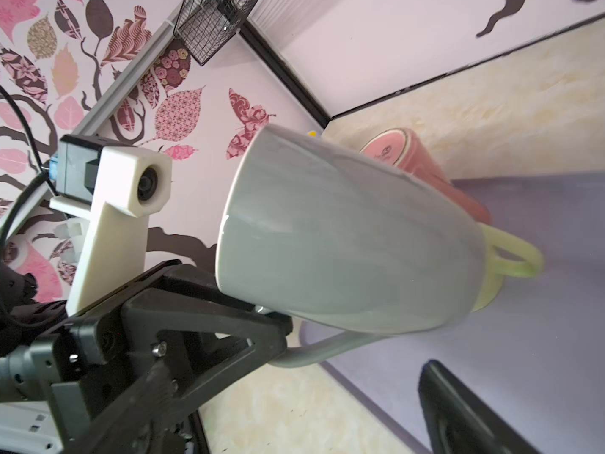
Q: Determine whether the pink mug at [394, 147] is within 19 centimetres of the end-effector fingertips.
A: no
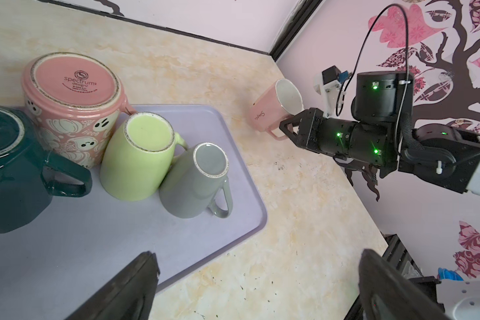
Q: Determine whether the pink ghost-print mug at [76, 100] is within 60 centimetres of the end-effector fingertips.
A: yes
